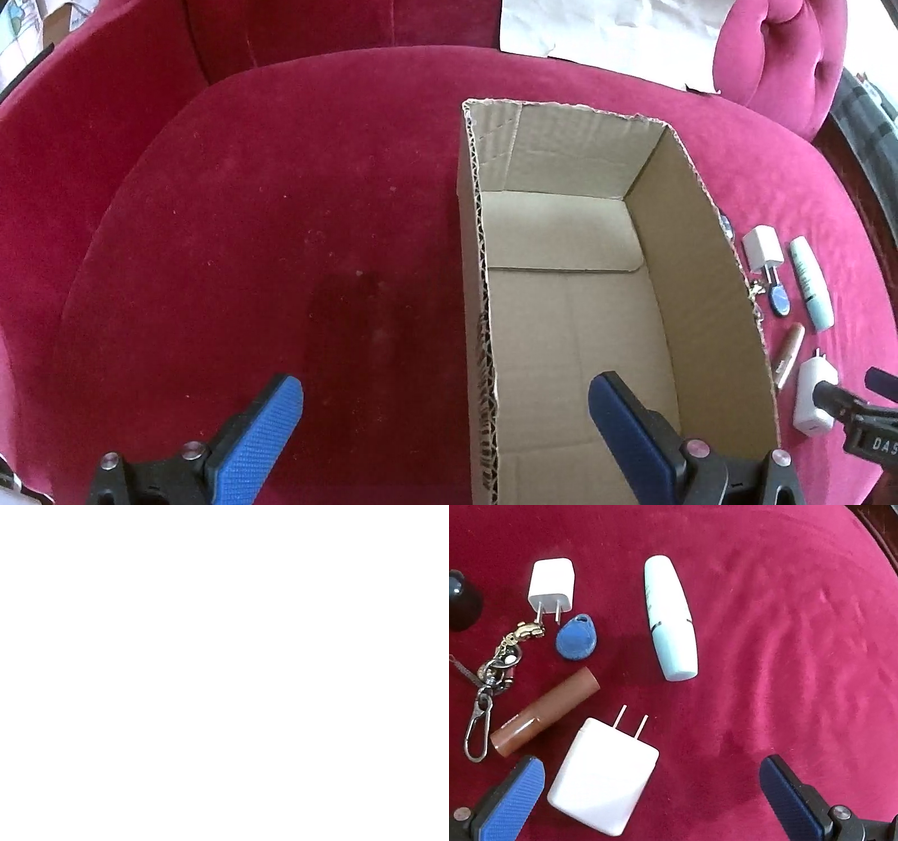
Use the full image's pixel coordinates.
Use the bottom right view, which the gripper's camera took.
In this image, the depth of the dark round knob seen at [453, 599] is roughly 5.2 inches.
Of the large white charger seen at [603, 779] and the blue key fob seen at [576, 641], the one with the larger depth is the blue key fob.
A grasp on the pale blue bottle seen at [671, 618] requires a jaw opening of about 1.0 inches.
